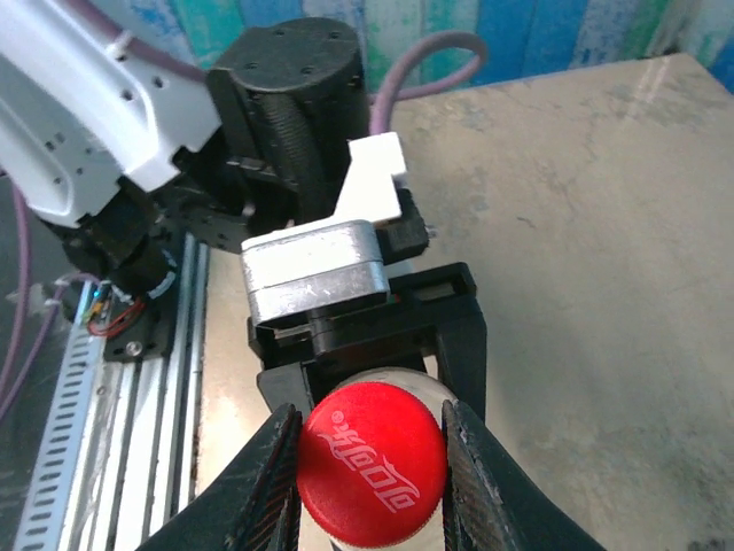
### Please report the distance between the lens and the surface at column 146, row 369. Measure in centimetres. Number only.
45.9

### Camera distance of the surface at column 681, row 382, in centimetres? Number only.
39.7

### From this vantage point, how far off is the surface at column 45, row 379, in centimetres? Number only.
46.1

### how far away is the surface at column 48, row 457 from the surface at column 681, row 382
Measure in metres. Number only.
0.584

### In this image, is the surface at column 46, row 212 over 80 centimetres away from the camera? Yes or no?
No.

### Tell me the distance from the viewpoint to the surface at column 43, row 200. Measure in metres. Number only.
0.359

